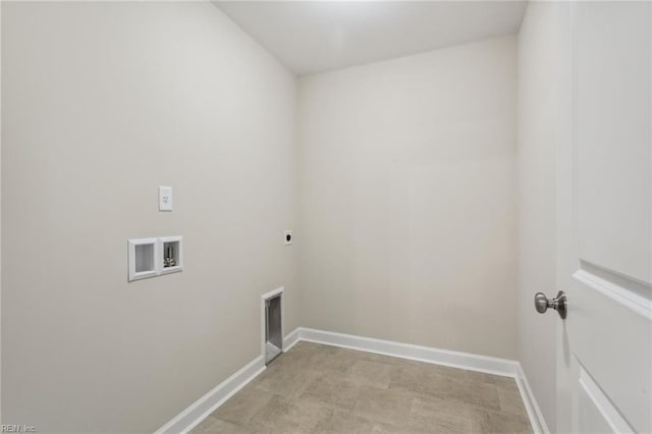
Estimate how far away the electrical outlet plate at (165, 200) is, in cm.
156.9
